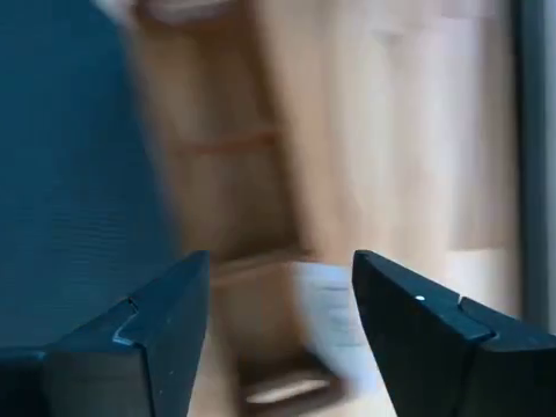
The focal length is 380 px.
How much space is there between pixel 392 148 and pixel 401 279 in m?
0.20

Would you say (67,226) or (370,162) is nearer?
(67,226)

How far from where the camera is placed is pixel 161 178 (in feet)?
0.82

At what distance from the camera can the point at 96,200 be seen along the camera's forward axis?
0.24m

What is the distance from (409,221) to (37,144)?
0.856 feet

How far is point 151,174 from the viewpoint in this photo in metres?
0.25

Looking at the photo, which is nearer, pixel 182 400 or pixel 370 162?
pixel 182 400

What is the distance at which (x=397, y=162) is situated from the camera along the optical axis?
275mm

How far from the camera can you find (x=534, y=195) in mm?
285

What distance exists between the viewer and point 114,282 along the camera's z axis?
24.9cm

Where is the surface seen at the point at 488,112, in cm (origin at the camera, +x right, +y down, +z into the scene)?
(15.3, -7.0, 28.3)

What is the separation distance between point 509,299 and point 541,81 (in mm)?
160

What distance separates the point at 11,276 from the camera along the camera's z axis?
9.37 inches

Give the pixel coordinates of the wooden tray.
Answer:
(232, 174)

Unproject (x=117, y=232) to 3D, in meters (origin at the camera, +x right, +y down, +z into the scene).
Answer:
(-0.108, 0.016, 0.247)

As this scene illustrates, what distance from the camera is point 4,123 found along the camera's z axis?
232mm

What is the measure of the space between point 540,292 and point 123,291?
0.30 meters
